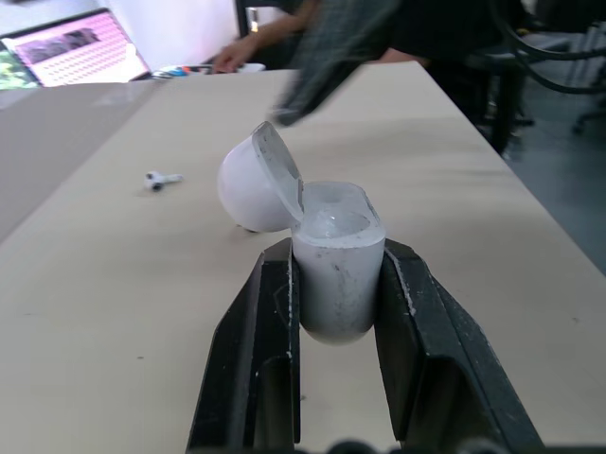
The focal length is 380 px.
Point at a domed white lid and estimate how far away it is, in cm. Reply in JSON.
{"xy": [287, 180], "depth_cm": 8.3}
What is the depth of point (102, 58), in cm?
91.5
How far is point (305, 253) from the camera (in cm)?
7.6
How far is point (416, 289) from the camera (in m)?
0.071
